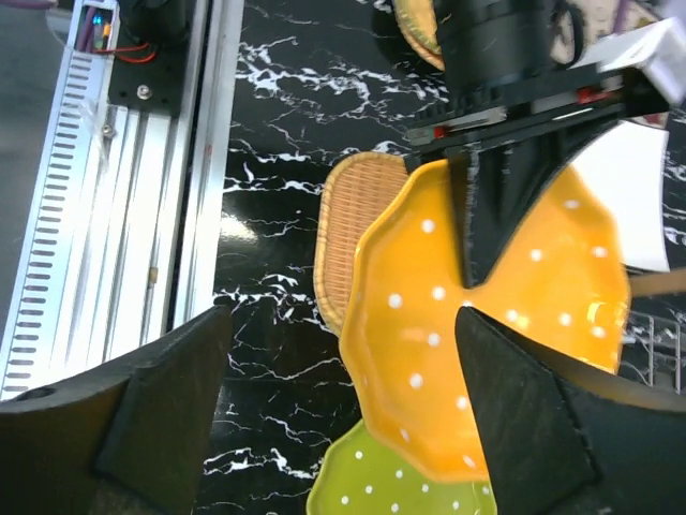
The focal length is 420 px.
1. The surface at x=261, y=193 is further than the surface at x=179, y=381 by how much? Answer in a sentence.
The depth offset of the surface at x=261, y=193 relative to the surface at x=179, y=381 is 35.0 cm.
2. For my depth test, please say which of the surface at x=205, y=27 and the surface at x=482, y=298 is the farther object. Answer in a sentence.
For the surface at x=205, y=27 versus the surface at x=482, y=298, the deeper object is the surface at x=205, y=27.
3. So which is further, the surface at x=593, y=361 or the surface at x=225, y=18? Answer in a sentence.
Between the surface at x=225, y=18 and the surface at x=593, y=361, the one that lies farther from the camera is the surface at x=225, y=18.
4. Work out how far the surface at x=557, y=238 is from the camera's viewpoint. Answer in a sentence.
The surface at x=557, y=238 is at a depth of 26.5 cm.
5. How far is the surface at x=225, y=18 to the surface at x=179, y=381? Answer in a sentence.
Measured in 3D, the distance from the surface at x=225, y=18 to the surface at x=179, y=381 is 50.4 cm.
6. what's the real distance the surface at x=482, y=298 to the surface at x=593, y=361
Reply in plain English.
Straight-line distance, the surface at x=482, y=298 to the surface at x=593, y=361: 8.2 cm.
